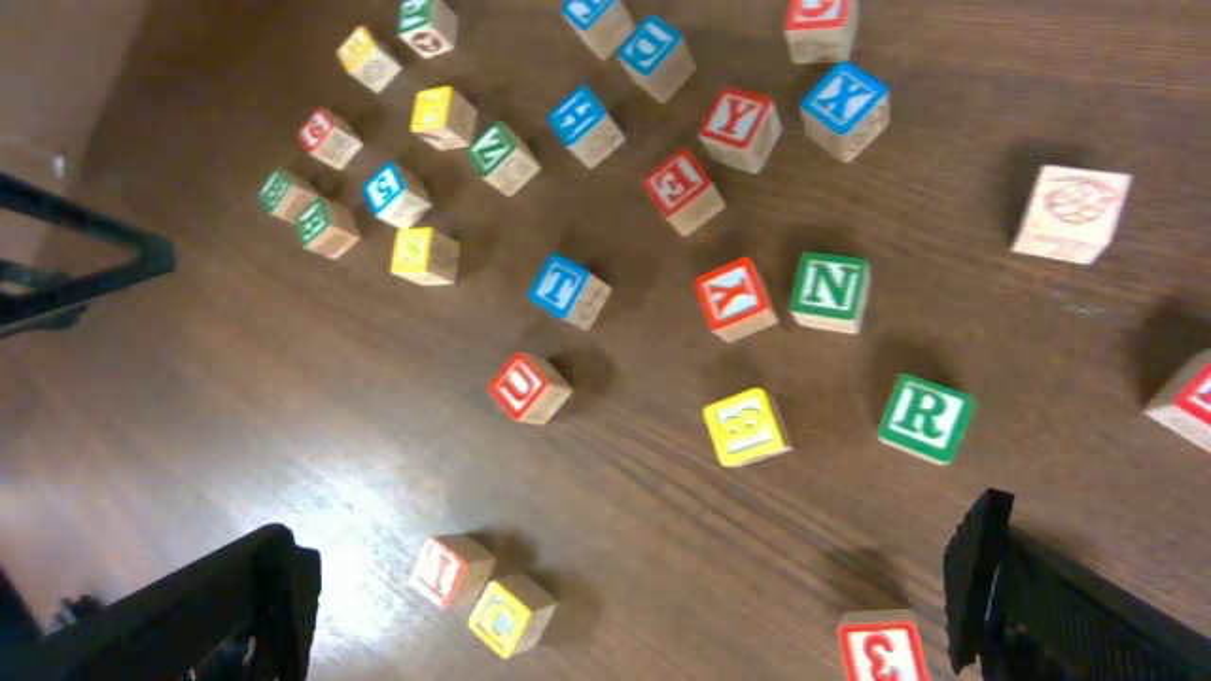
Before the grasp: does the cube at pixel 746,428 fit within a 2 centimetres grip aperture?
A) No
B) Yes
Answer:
A) No
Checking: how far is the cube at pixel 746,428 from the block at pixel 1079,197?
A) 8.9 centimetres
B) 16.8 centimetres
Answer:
B) 16.8 centimetres
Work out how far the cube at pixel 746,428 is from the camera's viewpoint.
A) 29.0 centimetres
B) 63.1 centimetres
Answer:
A) 29.0 centimetres
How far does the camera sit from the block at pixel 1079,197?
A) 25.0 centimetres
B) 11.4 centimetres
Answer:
A) 25.0 centimetres
